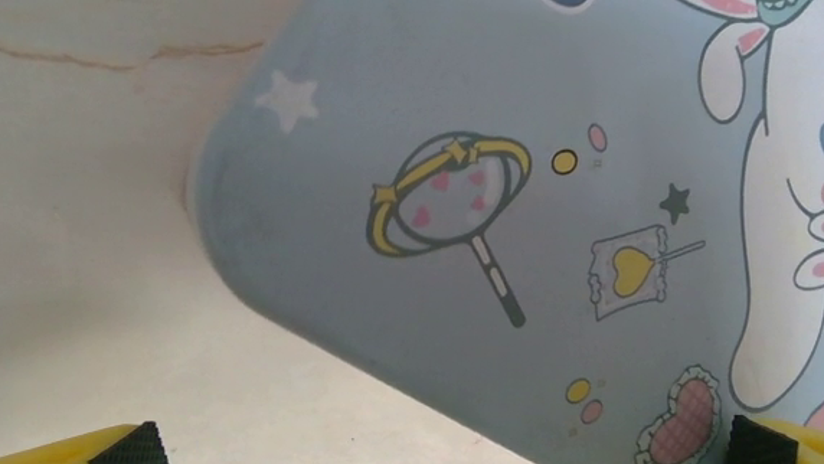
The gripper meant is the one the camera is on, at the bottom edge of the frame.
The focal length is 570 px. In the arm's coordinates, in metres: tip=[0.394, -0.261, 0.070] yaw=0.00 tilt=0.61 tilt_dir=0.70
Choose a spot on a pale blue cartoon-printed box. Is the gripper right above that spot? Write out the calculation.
Pale blue cartoon-printed box: at (552, 166)
Where the gripper would land: (340, 373)
Error right in the picture ≈ 0.010 m
Error up in the picture ≈ 0.045 m
Picture right, in the arm's axes = (cos(yaw), sin(yaw)) = (cos(0.00), sin(0.00)) = (1.000, 0.000)
Picture up, in the arm's axes = (-sin(yaw), cos(yaw)) = (0.000, 1.000)
Move = error right · picture right + error up · picture up = 0.010 · (1.000, 0.000) + 0.045 · (0.000, 1.000) = (0.010, 0.045) m
New position = tip + move = (0.394, -0.261) + (0.010, 0.045) = (0.404, -0.216) m
Distance to move = √(0.010² + 0.045²) = 0.046 m
Lined up (within 0.02 m)? 0.046 ≥ 0.02, so no
